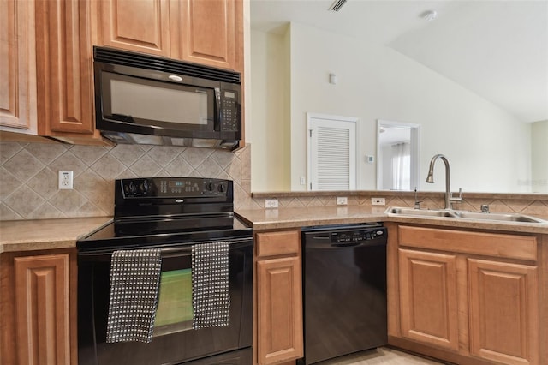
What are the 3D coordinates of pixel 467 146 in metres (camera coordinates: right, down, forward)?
(3.72, -0.70, 4.68)

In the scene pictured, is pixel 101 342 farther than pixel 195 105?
No

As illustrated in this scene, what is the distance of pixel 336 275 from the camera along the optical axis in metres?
1.47

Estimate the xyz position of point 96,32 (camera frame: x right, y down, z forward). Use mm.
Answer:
(-939, -794, 1289)

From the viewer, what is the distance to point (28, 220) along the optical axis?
56.8 inches

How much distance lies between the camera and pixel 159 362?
1.12m

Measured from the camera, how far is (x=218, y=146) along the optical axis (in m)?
1.77

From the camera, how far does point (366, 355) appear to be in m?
1.62

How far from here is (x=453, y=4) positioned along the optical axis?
3.02 meters

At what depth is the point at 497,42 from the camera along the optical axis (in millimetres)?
3576

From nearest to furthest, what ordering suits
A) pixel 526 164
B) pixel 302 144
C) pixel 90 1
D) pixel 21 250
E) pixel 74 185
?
1. pixel 21 250
2. pixel 90 1
3. pixel 74 185
4. pixel 302 144
5. pixel 526 164

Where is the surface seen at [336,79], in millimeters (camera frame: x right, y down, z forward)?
(905, -1504, 3555)

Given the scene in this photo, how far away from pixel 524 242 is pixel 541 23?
3.78 meters

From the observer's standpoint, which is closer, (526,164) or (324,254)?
(324,254)

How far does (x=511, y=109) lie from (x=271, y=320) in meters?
6.98

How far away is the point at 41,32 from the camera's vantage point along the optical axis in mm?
1223

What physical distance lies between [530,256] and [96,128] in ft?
7.71

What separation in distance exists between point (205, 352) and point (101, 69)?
4.91ft

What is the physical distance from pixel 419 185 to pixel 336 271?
11.7ft

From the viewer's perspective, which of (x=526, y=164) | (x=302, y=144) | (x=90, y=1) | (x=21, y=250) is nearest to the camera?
(x=21, y=250)

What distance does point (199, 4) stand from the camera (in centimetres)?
149

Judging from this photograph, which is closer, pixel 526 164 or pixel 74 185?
pixel 74 185

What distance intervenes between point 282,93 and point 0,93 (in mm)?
2842
